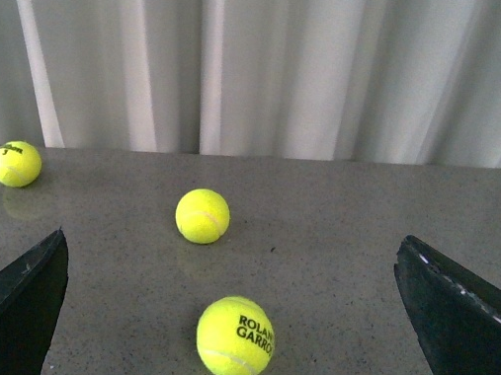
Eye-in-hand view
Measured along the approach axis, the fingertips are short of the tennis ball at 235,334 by 129mm.
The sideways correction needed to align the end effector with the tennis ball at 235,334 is 26mm right.
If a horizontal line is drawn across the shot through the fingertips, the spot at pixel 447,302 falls below it.
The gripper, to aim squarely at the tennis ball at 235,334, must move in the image down.
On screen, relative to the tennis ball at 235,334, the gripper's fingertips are higher.
